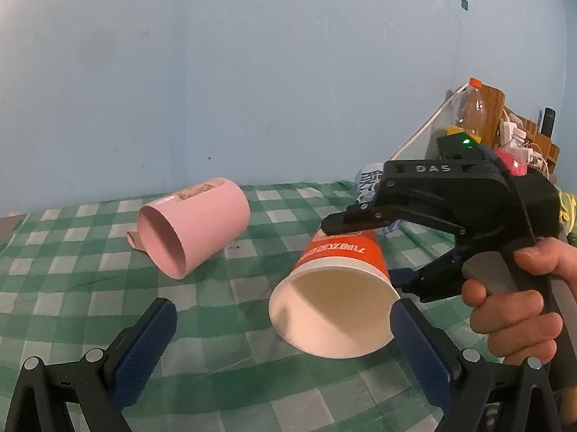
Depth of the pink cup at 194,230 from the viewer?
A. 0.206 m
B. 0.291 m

A

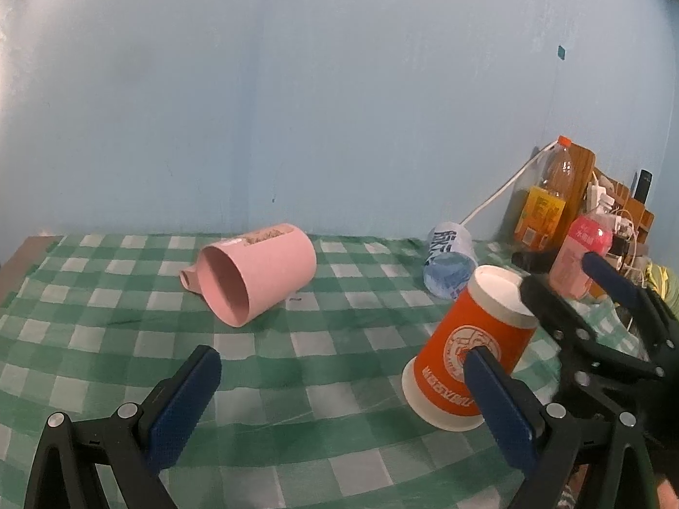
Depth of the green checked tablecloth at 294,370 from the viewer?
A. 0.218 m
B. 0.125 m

A

